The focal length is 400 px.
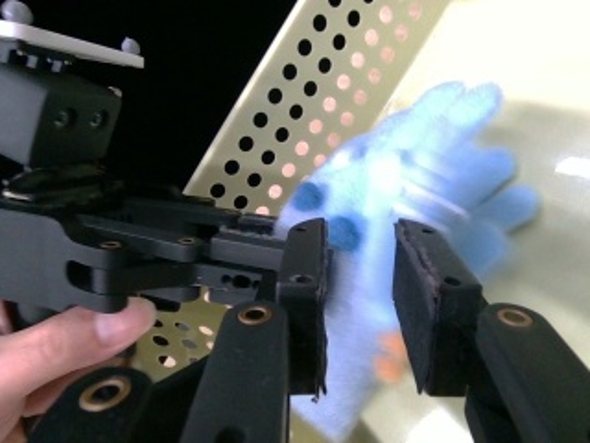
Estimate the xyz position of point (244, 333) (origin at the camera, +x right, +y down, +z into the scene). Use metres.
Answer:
(-0.008, 0.018, 0.064)

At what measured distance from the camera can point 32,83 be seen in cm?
13.7

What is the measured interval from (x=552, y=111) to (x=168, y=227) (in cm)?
17.7

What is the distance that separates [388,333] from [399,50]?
180mm

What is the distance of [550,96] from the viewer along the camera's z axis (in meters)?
0.174

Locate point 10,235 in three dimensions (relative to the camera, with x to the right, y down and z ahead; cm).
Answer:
(-8.4, 0.4, 12.4)

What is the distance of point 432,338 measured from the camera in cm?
7.2

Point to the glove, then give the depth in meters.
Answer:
(445, 157), 0.139 meters

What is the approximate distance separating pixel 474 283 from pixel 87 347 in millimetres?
126

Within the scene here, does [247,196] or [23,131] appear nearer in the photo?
[23,131]

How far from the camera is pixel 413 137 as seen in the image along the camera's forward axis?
141 mm

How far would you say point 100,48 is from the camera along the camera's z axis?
158 millimetres

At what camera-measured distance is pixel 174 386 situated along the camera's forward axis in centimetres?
6.2

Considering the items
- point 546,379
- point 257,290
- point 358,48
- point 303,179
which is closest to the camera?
point 546,379

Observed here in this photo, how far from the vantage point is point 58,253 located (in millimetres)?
121

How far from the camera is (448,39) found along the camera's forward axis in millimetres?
231

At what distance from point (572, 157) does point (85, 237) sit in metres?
0.184

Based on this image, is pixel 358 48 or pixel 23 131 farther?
pixel 358 48
